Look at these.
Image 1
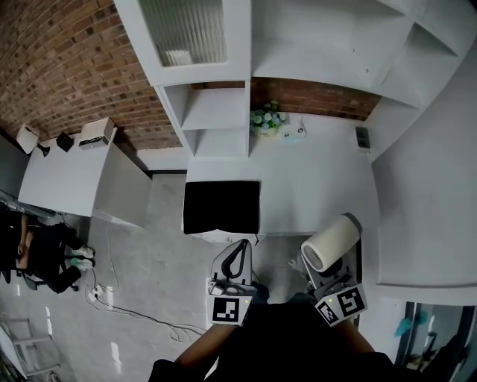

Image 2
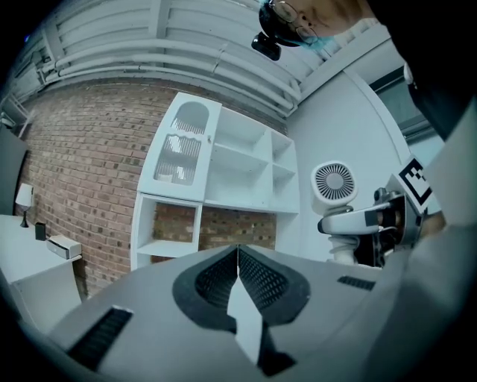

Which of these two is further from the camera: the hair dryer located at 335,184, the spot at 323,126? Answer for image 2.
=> The more distant is the spot at 323,126.
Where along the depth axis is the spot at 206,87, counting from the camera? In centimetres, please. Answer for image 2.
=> 101.0 centimeters or so.
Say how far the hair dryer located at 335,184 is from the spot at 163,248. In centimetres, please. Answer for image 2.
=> They're about 67.4 centimeters apart.
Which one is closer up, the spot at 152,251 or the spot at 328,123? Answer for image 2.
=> The spot at 152,251 is closest.
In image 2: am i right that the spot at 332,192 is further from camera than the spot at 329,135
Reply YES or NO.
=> NO
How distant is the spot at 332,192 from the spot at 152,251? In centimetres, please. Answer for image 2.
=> It's about 63.0 centimeters.
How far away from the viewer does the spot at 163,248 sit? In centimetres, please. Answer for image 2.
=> Around 45.9 centimeters.
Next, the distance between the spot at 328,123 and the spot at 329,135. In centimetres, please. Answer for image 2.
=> I'd say 15.2 centimeters.
